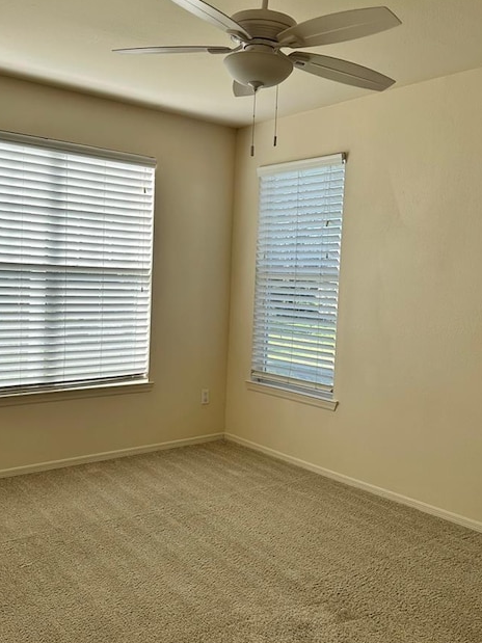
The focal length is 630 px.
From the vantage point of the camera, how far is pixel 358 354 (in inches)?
170

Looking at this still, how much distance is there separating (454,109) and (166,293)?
7.88 feet

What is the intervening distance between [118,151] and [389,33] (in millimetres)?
2146

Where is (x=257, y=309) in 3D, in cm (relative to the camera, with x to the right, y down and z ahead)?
(13, -10, 508)

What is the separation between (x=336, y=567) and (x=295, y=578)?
0.80 ft

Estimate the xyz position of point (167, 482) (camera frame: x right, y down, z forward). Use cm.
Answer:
(-49, 107, 421)

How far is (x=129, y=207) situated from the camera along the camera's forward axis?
4.60m

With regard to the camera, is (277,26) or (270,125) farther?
(270,125)

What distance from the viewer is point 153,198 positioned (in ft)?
15.5

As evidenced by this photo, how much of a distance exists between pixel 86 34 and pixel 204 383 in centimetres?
291

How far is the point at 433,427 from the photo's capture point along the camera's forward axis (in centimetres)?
389

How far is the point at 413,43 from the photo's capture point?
10.5ft

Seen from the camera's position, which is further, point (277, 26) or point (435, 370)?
point (435, 370)

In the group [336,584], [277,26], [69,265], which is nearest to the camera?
[277,26]

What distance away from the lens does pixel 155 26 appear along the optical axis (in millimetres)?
3031

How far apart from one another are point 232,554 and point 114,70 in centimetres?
283

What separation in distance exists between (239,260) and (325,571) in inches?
110

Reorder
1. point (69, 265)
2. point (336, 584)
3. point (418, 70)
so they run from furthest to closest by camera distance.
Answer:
point (69, 265) → point (418, 70) → point (336, 584)

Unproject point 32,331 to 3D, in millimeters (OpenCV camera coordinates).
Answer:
(-1413, 70, 4192)

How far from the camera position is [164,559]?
10.1 feet

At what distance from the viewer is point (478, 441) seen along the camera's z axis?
368cm

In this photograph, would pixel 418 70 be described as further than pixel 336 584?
Yes

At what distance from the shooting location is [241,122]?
4981mm
